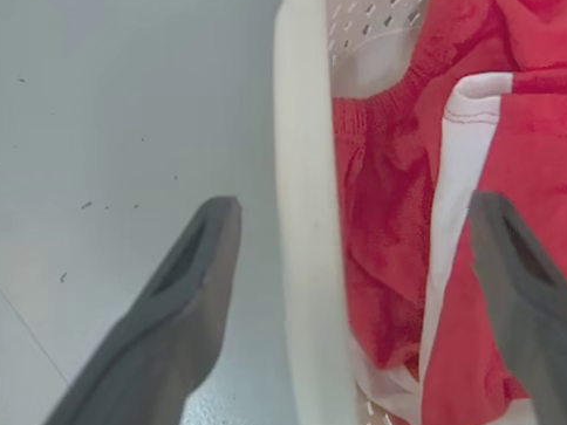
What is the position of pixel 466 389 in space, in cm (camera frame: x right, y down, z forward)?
(6.5, 6.3, 20.9)

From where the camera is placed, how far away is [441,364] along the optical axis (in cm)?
21.1

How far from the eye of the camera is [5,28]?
9.57 inches

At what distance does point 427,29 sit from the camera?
209mm

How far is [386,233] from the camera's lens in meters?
0.23

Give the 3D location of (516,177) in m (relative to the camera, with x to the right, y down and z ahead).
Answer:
(0.079, -0.012, 0.189)

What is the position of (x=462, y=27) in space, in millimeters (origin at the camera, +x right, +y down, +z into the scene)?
(65, -68, 198)

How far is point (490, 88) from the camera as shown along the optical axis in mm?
189

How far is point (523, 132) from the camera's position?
185mm

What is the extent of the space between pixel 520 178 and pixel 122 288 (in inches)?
6.14

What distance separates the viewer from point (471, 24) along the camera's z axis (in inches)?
7.70

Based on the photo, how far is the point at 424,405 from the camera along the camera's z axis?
0.22m

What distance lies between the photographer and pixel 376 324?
0.23 metres
